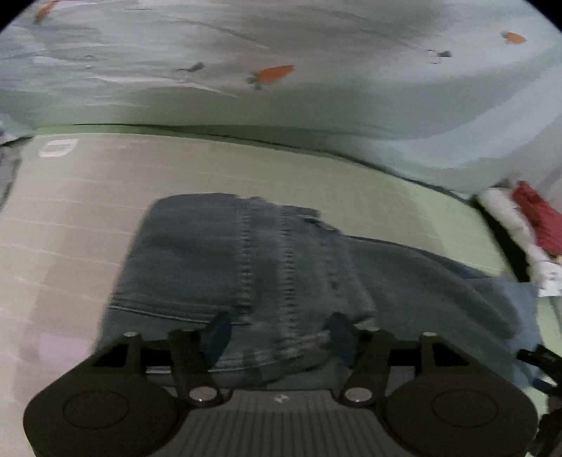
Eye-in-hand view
Which has the larger distance to the camera, the jeans at (266, 267) or the pale carrot-print fabric at (281, 70)?
=> the pale carrot-print fabric
The jeans at (266, 267) are how far from the pale carrot-print fabric at (281, 70)?
=> 30.9 cm
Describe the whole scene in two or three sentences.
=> A dark grey garment lies partly folded on a pale tabletop, with more of the fabric spread toward the right. Behind the table hangs a pale sheet with small orange shapes on it, and some red and white material sits at the right edge. Black gripper parts fill the bottom of the view.
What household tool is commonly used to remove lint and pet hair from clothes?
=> A lint roller
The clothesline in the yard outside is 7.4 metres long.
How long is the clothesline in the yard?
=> 7.4 metres
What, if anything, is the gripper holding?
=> The gripper doesn't appear to be holding anything; its black fingers are apart over the grey fabric.
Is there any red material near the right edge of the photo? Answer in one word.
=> Yes
